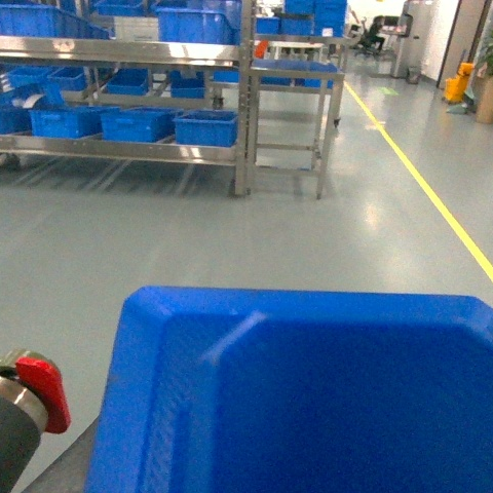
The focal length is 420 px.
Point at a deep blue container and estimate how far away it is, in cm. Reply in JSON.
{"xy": [195, 133], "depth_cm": 245.6}
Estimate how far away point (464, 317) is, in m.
0.061
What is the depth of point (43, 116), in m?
2.534
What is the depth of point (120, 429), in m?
0.063
